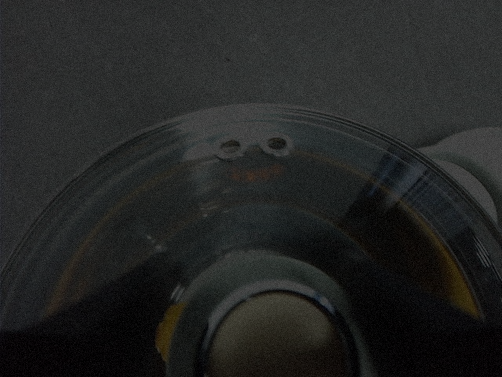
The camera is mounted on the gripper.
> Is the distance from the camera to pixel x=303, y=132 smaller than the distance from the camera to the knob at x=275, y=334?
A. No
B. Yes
A
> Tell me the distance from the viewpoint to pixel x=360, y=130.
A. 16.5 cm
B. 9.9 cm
A
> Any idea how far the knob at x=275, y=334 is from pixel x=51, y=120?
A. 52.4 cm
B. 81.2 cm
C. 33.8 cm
C
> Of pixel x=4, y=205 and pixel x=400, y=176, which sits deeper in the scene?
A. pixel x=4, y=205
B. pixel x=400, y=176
A
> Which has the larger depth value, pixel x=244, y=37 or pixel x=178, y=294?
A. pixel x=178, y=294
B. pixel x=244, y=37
B
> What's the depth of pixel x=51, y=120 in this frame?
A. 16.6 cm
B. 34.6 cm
B
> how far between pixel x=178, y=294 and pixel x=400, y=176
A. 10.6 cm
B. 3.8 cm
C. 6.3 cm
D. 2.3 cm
A
